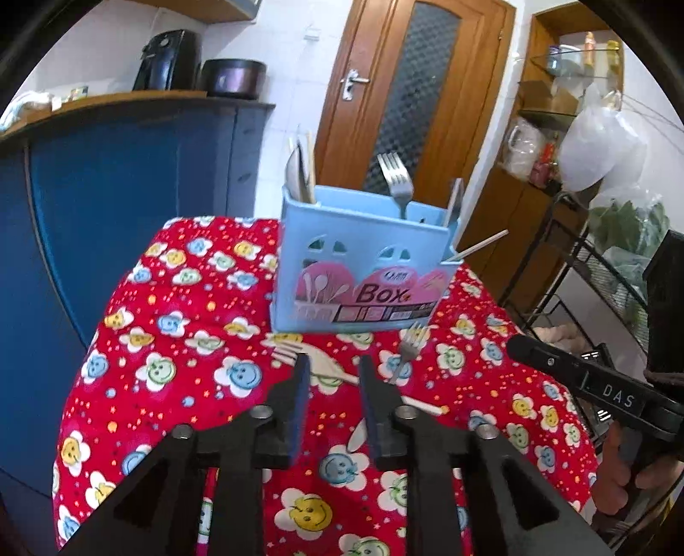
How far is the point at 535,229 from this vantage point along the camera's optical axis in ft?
2.508

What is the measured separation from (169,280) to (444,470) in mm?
340

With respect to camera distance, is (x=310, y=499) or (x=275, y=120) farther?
(x=275, y=120)

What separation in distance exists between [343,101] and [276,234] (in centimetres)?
108.2

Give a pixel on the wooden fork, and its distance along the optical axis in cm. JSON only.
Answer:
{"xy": [325, 370], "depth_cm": 22.3}

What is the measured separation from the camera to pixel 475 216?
4.002 feet

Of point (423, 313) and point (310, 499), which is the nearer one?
point (310, 499)

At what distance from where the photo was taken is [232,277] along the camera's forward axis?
0.313 metres

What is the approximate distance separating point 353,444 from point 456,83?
1541 mm

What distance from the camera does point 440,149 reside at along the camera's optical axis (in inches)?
46.58

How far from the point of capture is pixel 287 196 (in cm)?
19.3

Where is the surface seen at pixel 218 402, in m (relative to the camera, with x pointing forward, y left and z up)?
(0.180, 0.093, -0.086)

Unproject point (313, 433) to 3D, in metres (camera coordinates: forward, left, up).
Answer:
(0.186, 0.018, -0.109)

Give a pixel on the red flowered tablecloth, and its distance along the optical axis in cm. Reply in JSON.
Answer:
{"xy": [180, 342], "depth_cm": 21.4}

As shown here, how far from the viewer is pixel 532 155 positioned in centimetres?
83.4

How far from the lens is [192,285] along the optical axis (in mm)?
278

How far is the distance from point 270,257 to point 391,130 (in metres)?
1.169

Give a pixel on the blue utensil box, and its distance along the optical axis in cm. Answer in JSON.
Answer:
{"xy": [364, 274], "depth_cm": 22.6}

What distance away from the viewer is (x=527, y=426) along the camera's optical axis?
208 mm

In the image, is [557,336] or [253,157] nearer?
[557,336]
